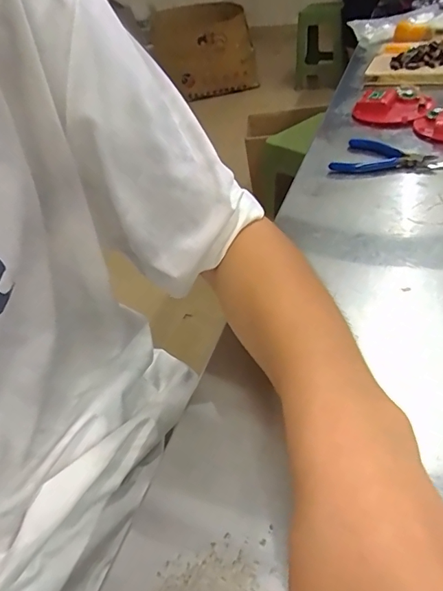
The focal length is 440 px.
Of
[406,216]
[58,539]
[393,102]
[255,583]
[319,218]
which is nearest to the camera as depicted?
[255,583]

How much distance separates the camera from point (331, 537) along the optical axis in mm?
137

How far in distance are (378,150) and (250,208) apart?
34.0cm

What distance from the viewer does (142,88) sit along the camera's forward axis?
0.25 m

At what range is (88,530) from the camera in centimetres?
33.4

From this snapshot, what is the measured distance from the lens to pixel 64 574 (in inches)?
12.37

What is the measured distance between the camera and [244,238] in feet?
0.98

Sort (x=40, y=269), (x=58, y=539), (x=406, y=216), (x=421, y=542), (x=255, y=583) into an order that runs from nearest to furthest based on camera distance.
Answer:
(x=421, y=542) → (x=255, y=583) → (x=40, y=269) → (x=58, y=539) → (x=406, y=216)

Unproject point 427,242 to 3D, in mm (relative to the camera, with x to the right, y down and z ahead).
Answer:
(210, -54, 426)

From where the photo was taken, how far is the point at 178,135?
0.28m

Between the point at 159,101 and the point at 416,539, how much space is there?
25.6 cm

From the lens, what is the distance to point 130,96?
0.24 meters

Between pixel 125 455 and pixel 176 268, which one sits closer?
pixel 176 268

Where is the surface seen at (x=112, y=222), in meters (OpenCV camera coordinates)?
(-0.070, -0.047, 0.300)

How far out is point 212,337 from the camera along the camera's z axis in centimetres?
142.0

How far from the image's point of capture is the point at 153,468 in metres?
0.38

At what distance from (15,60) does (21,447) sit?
23.8cm

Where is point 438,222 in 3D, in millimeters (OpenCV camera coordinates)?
(221, -74, 425)

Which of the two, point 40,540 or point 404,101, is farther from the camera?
point 404,101

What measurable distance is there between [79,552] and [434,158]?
0.53m

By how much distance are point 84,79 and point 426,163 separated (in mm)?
418

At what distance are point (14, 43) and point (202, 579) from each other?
0.27 m

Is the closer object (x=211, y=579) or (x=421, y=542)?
(x=421, y=542)
